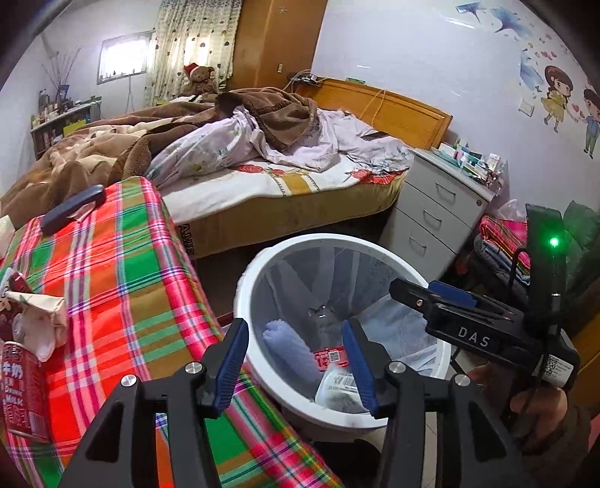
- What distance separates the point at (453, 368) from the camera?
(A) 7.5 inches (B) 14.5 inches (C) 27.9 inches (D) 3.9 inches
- C
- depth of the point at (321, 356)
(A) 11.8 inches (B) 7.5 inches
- A
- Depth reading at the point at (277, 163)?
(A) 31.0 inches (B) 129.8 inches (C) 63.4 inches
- A
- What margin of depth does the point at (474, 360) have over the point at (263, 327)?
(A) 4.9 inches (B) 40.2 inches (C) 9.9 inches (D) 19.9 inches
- D
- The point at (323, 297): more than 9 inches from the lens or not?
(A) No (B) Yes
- B
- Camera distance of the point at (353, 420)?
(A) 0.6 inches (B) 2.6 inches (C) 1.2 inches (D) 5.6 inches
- D
